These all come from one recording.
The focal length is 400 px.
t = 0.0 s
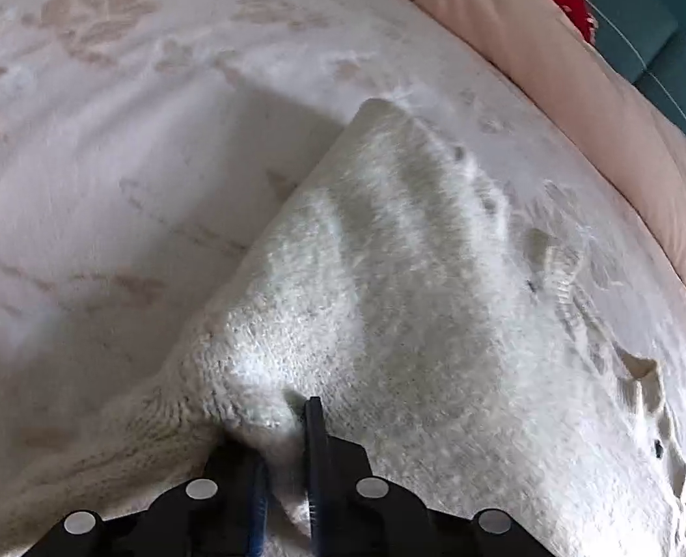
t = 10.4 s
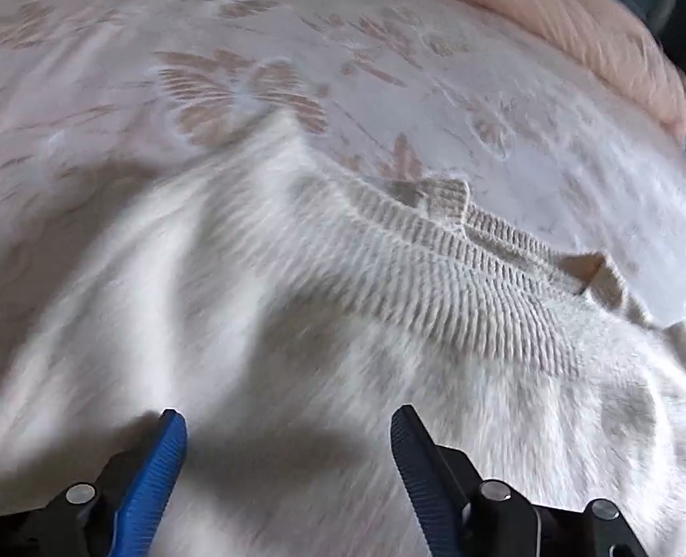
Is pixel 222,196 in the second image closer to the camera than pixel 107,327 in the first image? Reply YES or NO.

NO

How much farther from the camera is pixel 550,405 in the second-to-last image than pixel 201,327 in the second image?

6.8 centimeters

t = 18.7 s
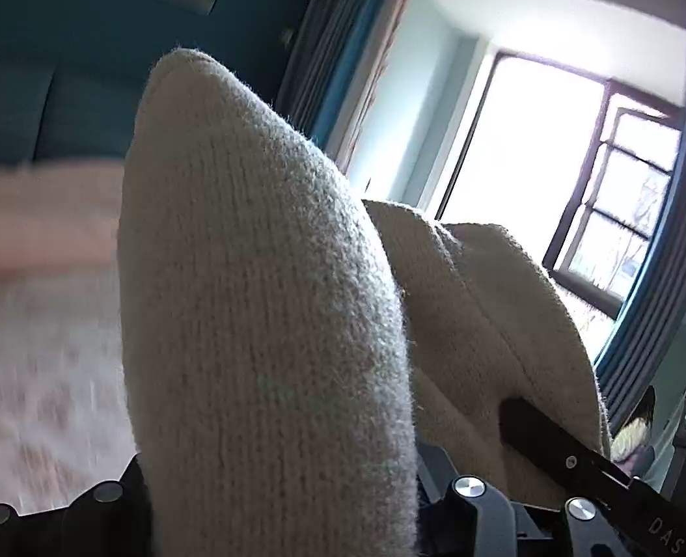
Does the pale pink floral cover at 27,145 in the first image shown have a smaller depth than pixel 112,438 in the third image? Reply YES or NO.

YES

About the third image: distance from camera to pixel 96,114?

152.1 centimeters

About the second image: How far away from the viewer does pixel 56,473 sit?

8.5 centimeters

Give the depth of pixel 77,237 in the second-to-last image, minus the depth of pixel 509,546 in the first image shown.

9.5 centimeters

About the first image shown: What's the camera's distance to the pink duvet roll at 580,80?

57.7 centimeters

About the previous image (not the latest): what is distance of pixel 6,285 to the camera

12.9 centimeters

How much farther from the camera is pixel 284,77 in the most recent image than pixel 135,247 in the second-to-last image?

212.7 centimeters

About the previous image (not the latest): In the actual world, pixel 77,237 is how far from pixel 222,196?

7.1 centimeters

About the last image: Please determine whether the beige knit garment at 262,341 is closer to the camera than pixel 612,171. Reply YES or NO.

YES

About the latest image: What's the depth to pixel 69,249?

97.3 centimeters

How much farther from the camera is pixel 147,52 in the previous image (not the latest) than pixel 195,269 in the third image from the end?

11.9 centimeters

